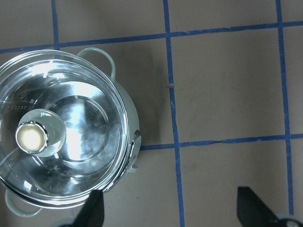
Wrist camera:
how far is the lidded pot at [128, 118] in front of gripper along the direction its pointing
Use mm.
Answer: 195 mm
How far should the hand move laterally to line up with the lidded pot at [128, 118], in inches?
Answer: 2.0 in to the left
